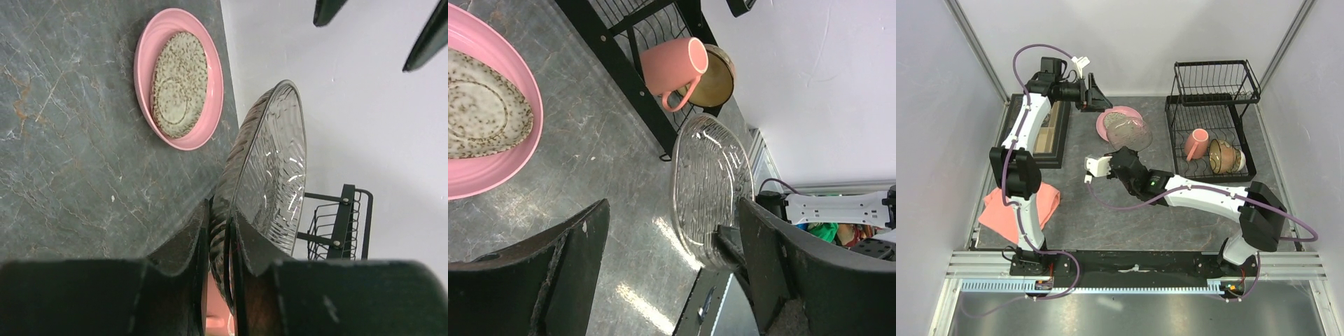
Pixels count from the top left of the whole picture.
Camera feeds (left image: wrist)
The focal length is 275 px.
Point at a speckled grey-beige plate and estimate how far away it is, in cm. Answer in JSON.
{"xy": [180, 81], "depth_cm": 41.8}
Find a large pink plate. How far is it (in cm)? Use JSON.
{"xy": [210, 77], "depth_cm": 47.7}
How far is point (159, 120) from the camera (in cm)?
37.3
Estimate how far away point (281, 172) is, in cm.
21.7
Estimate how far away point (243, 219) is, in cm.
11.3
